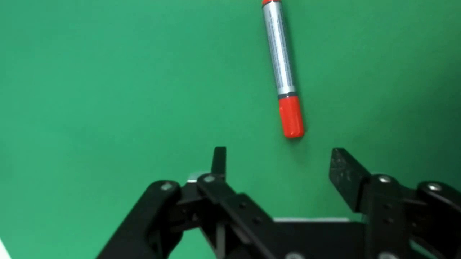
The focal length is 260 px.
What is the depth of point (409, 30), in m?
0.210
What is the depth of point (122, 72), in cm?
33.8
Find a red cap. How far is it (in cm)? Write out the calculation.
Pixel: (289, 103)
Endpoints: (287, 97), (294, 137)
Size in the image = √((294 - 287)² + (137 - 97)²) = 41 px
True size ≈ 3.8 cm
Distance from the camera = focal length × true size / size in the image = 260 × 3.8 / 41 = 24.1 cm
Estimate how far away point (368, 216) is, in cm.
9.0
